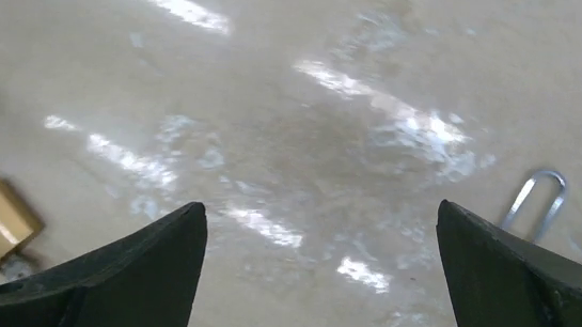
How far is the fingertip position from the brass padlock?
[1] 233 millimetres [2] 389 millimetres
1
